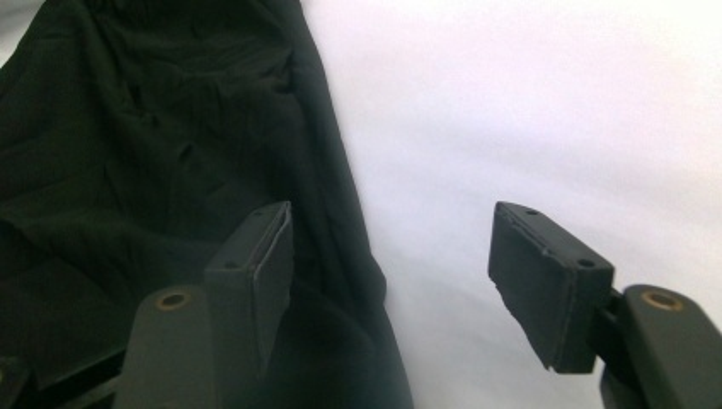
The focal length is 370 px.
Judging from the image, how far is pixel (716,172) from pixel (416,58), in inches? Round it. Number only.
6
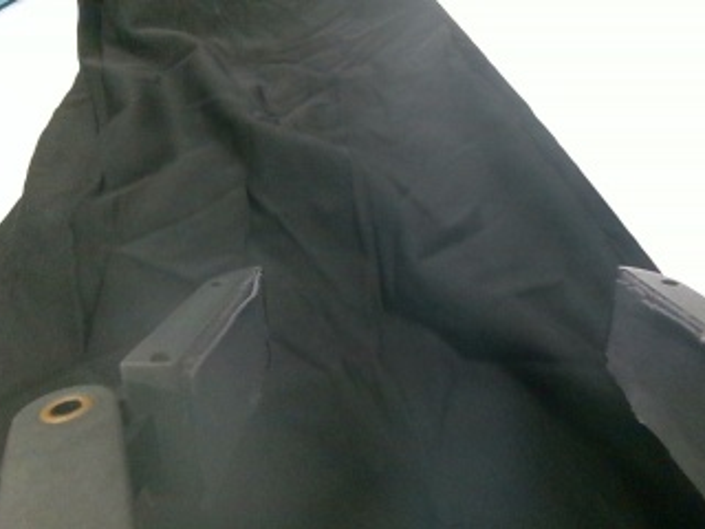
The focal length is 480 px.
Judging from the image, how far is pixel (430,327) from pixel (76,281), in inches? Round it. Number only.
5
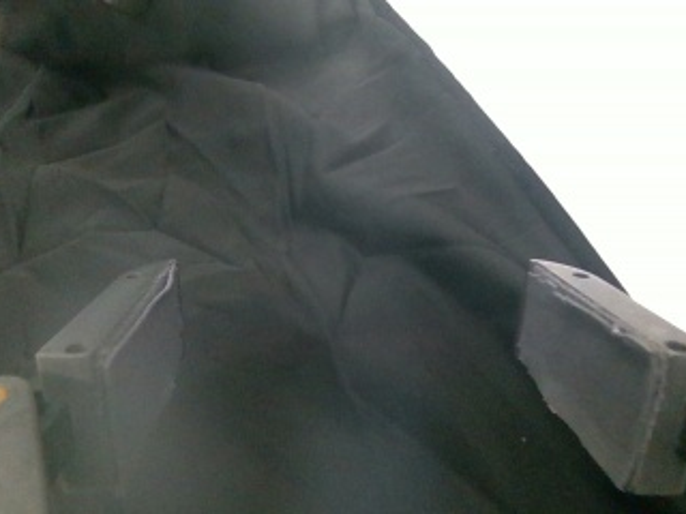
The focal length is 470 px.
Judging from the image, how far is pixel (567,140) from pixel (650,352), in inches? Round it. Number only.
5
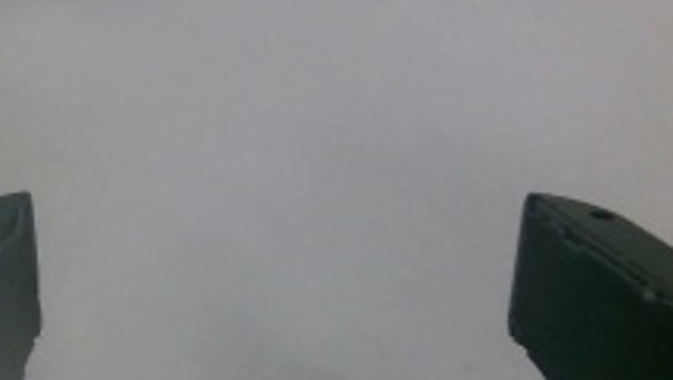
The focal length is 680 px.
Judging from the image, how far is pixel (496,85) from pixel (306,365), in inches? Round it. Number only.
4
